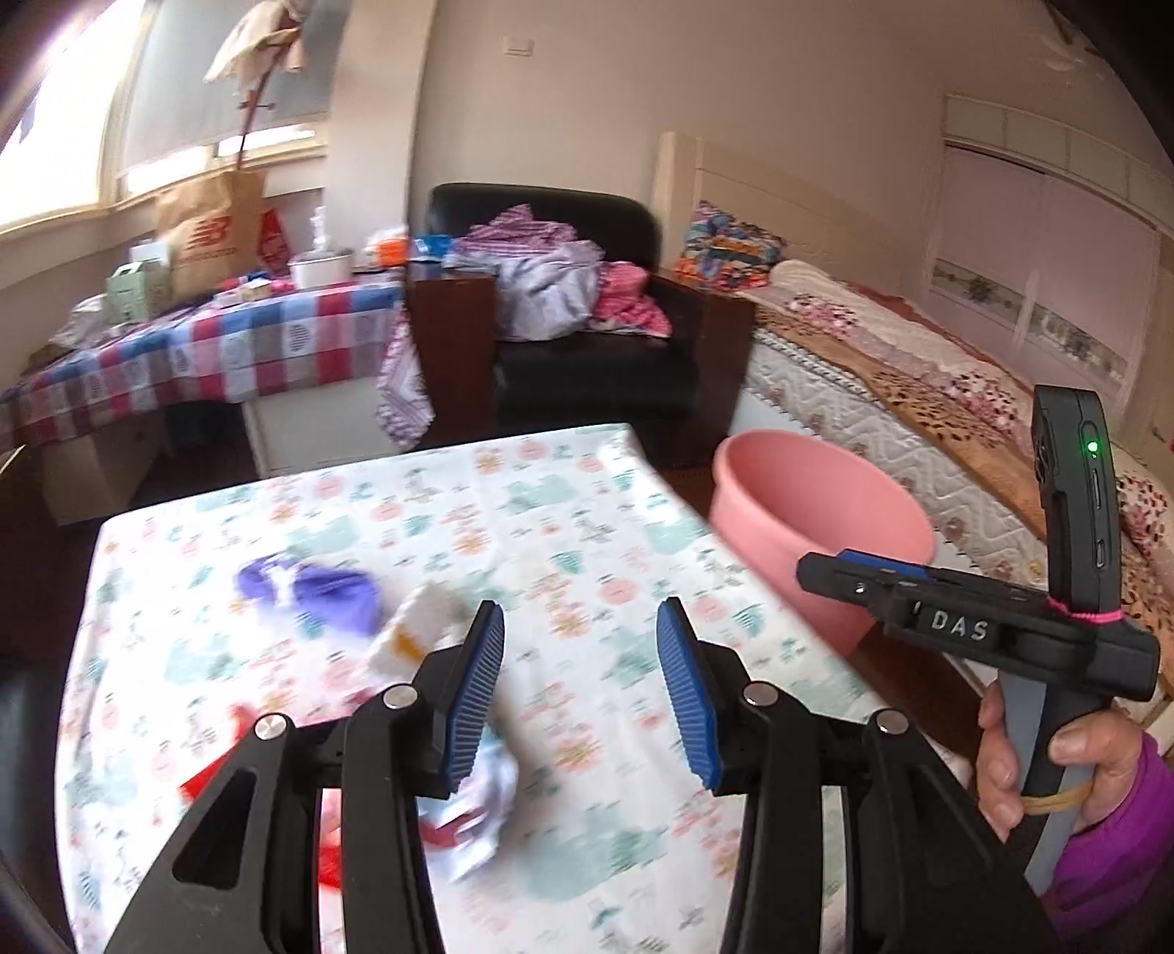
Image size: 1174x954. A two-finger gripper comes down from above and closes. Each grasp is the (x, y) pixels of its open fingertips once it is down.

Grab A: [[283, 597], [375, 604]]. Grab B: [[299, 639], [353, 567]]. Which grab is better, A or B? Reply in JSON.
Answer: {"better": "B", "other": "too_narrow"}

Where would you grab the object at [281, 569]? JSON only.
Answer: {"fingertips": [[269, 638], [349, 561]]}

